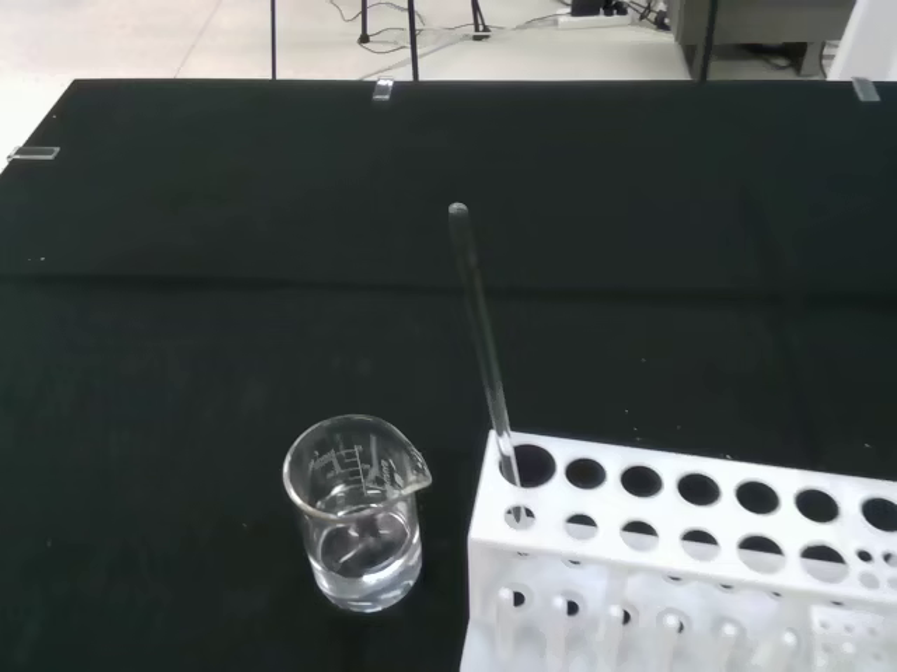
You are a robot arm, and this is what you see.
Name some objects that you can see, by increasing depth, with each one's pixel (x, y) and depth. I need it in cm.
1. glass stirring rod: [460, 226]; 35.5 cm
2. white test tube rack: [621, 559]; 41.0 cm
3. clear glass beaker: [352, 482]; 50.1 cm

